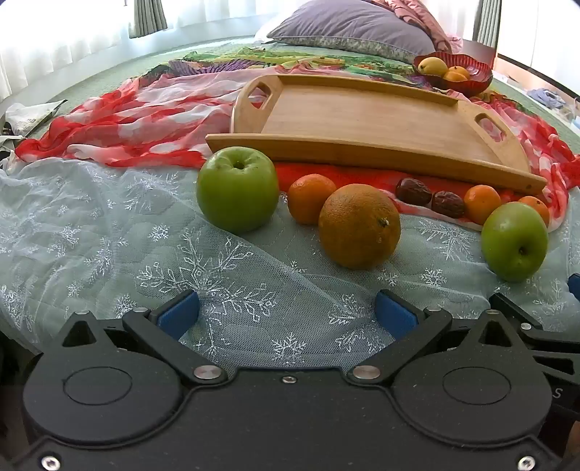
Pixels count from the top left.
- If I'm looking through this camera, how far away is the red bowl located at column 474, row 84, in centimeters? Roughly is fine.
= 44
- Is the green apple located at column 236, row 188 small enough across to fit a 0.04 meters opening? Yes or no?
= No
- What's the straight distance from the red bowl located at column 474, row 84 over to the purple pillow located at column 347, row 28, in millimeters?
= 587
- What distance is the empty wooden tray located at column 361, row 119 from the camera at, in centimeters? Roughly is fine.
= 31
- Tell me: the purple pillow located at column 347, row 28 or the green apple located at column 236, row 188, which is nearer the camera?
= green apple
